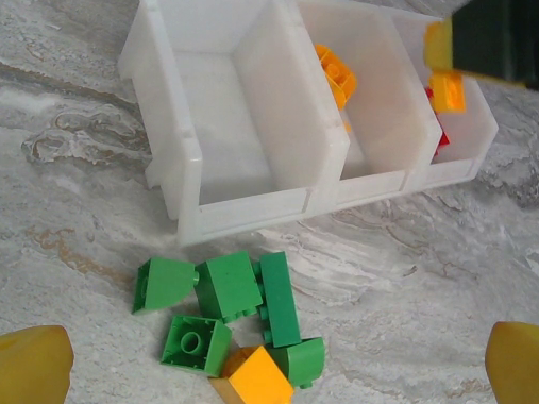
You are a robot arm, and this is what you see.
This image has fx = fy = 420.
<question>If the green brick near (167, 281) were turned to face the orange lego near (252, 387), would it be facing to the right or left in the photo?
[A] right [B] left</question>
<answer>A</answer>
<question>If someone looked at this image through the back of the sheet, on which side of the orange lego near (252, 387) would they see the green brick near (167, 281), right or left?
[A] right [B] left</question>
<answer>A</answer>
